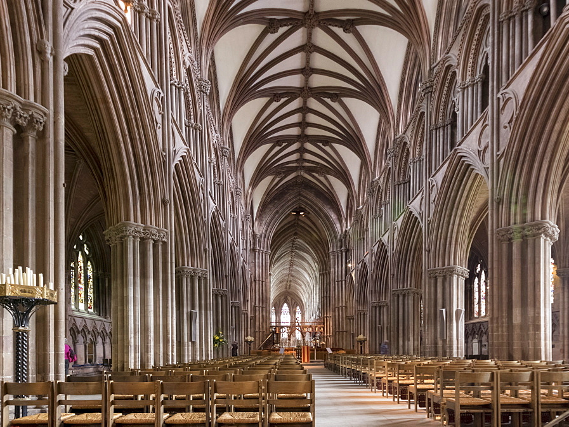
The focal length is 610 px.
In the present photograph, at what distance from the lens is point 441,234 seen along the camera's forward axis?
2373cm

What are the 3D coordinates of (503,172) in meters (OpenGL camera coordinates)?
(6.03, 1.12, -16.83)

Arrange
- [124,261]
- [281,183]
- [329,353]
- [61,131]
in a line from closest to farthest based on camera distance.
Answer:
[61,131], [124,261], [329,353], [281,183]

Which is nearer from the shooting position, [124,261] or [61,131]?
[61,131]

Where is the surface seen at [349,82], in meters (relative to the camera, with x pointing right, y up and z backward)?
(3.55, 7.13, -33.29)

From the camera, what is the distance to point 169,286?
17785 mm

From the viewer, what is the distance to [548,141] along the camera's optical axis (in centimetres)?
1559

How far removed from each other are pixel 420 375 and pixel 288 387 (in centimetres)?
641

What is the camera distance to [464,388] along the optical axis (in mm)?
7530

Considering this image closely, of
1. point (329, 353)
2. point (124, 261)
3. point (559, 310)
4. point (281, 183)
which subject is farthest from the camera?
point (281, 183)

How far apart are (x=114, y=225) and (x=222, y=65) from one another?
15783 millimetres

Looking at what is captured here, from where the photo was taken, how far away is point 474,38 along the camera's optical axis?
2045 centimetres

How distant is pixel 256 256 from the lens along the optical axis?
184 ft

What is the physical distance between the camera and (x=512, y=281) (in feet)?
53.5

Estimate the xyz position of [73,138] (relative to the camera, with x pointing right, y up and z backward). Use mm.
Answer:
(-6272, 2223, -18255)

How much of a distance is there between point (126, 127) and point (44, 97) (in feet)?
22.0

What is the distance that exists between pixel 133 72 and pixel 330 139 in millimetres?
29172

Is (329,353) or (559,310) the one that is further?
(329,353)

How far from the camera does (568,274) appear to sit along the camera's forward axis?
2684 cm

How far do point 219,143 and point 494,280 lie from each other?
61.7ft

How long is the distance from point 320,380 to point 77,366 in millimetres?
10702

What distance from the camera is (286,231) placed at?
65.5 metres
